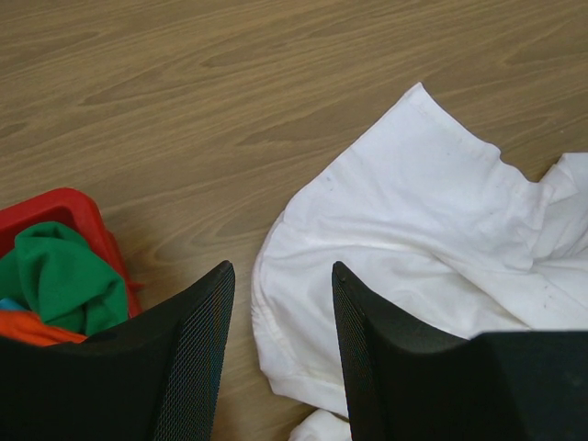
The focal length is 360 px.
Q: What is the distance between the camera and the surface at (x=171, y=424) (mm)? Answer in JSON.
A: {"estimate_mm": 77}
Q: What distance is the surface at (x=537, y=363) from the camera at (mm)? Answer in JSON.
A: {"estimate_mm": 31}
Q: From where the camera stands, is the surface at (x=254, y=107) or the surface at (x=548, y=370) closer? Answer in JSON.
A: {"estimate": "surface at (x=548, y=370)"}
